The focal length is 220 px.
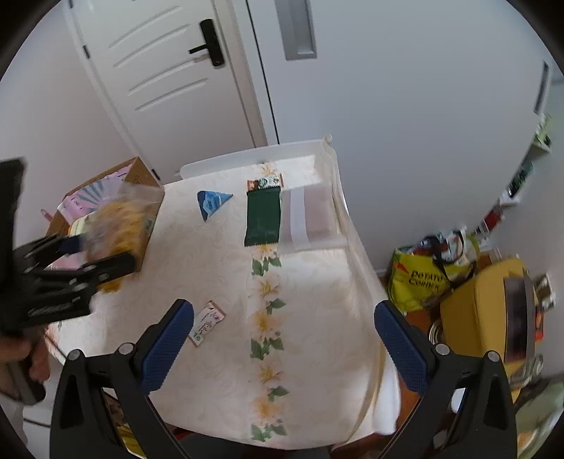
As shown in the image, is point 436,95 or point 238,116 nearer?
point 436,95

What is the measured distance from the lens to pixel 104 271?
0.394 ft

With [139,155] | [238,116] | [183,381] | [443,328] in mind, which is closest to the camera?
[183,381]

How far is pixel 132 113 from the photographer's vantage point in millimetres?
875

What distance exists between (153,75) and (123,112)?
316mm

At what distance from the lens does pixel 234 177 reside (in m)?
0.35

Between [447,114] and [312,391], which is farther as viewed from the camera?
[447,114]

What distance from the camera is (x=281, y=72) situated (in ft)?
0.81

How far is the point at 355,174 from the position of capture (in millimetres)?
431

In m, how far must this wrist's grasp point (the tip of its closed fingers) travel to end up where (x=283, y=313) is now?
0.11

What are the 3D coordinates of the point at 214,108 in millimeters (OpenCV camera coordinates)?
(-364, -709, 967)

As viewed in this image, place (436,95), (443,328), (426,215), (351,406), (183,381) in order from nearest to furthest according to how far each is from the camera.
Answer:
1. (351,406)
2. (183,381)
3. (436,95)
4. (426,215)
5. (443,328)

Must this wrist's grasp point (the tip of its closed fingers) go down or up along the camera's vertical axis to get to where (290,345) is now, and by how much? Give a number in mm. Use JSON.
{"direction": "down", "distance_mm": 73}

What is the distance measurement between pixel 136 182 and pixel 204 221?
138mm

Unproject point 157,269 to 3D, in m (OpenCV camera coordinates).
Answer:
(-0.187, 0.043, 0.285)

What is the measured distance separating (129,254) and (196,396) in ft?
0.57

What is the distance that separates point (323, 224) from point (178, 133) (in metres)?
1.23

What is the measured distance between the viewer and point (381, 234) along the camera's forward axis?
2.118 feet

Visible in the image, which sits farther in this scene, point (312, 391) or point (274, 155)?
point (274, 155)

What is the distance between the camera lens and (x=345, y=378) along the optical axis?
18.0 cm

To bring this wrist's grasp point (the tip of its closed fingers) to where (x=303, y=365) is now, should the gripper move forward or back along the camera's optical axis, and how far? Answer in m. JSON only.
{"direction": "forward", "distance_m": 0.065}

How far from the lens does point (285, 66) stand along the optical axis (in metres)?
0.24

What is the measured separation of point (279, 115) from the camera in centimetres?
31.1

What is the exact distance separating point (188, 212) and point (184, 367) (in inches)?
9.37

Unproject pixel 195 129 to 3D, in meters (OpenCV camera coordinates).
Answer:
(-0.505, -0.648, 1.062)

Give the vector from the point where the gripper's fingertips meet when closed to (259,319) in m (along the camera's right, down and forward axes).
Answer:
(-0.026, 0.050, 0.099)

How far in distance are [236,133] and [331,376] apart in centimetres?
124.5
